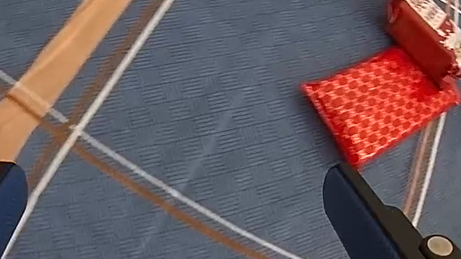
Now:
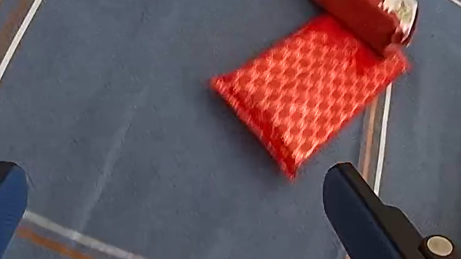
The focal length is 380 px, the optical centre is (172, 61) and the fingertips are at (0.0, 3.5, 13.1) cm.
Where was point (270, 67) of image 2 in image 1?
[348, 82]
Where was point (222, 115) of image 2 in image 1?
[306, 114]
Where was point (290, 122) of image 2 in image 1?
[359, 127]
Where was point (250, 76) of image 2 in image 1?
[333, 86]
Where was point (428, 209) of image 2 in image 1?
out of view
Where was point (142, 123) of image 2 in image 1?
[241, 112]
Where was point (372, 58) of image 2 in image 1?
[431, 88]
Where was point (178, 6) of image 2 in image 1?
[280, 24]
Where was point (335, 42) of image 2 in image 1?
[402, 70]
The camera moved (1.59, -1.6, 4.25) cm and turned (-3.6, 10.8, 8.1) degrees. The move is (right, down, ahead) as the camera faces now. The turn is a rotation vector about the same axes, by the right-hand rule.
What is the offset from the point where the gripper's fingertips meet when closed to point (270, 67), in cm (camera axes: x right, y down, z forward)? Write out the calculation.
Same point in image 1: (348, 82)
Lens distortion: significant, but it mostly cancels in the depth
Corrected for the turn = (348, 82) rotated by (3.6, -10.8, -8.1) degrees = (267, 39)
Disparity in y = 39 - 67 = -28 px
Pixels from centre = 39 - 61 = -22 px
Depth = (focal length * move down - pixels from centre * move ahead) / disparity = (380 * (-1.6) - (-22) * 4.25) / (-28) = (-608 - (-93.5)) / (-28) = -514.5 / (-28) = 18.4 cm
Right of the camera = (x - centre x) * depth / focal length = (270 - 172) * 18.4 / 380 = 4.7 cm
Down from the camera = (y - centre y) * depth / focal length = (67 - 61) * 18.4 / 380 = 0.3 cm
From the fingertips = (right, down, depth) - fingertips = (4.7, 0.3, 18.4) - (0.0, 3.5, 13.1) = (4.7, -3.2, 5.3) cm
Between the fingers? no
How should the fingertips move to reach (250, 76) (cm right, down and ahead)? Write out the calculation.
Same point in image 1: (333, 86)
Lens distortion: significant, but it mostly cancels in the depth
Corrected for the turn = (333, 86) rotated by (3.6, -10.8, -8.1) degrees = (254, 45)
Disparity in y = 45 - 76 = -31 px
Pixels from centre = 45 - 61 = -16 px
Depth = (focal length * move down - pixels from centre * move ahead) / disparity = (380 * (-1.6) - (-16) * 4.25) / (-31) = (-608 - (-68)) / (-31) = -540 / (-31) = 17.4 cm
Right of the camera = (x - centre x) * depth / focal length = (250 - 172) * 17.4 / 380 = 3.6 cm
Down from the camera = (y - centre y) * depth / focal length = (76 - 61) * 17.4 / 380 = 0.7 cm
From the fingertips = (right, down, depth) - fingertips = (3.6, 0.7, 17.4) - (0.0, 3.5, 13.1) = (3.6, -2.8, 4.3) cm
Between the fingers? no
